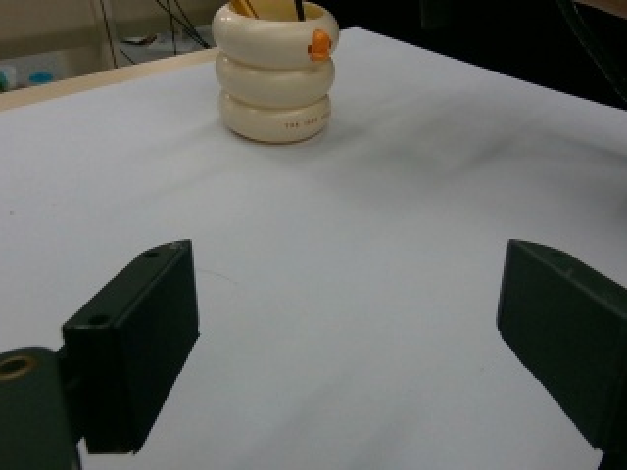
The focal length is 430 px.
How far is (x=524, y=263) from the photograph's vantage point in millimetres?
94

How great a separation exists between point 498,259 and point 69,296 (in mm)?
259

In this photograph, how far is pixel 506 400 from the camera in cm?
20.2

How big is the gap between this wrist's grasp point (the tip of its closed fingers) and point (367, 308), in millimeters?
132

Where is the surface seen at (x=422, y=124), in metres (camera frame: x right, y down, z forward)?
(0.109, -0.111, 0.426)

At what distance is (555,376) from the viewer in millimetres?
85

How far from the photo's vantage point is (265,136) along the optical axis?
361mm

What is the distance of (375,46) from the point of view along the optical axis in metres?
0.616

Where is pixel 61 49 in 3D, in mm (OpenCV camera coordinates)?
(-896, -660, 1508)

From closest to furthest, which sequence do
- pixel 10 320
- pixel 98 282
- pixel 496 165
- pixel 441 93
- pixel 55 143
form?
pixel 10 320 < pixel 98 282 < pixel 55 143 < pixel 496 165 < pixel 441 93

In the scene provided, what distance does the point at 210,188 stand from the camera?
314 millimetres

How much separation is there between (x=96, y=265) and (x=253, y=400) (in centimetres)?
12.5

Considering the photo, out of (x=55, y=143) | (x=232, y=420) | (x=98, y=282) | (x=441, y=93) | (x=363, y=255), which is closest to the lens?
(x=232, y=420)

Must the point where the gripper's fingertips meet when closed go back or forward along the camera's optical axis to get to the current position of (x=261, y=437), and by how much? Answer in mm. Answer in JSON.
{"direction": "forward", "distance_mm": 65}

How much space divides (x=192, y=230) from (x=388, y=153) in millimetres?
189

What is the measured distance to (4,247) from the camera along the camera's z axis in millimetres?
247

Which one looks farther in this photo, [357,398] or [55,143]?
[55,143]

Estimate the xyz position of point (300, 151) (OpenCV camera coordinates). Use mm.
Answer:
(-11, -72, 368)

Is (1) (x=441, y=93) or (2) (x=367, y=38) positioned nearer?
(1) (x=441, y=93)

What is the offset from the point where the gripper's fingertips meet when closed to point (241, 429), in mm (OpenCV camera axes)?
(-40, 75, 67)

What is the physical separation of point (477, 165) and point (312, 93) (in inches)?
6.21

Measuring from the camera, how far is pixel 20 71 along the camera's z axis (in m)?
1.624

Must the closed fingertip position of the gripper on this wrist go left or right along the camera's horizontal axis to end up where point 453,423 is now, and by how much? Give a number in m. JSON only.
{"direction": "right", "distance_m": 0.053}

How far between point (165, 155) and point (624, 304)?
1.081 feet

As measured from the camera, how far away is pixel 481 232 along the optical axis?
0.303 metres

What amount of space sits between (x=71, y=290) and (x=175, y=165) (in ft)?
0.451

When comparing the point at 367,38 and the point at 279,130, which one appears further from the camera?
the point at 367,38
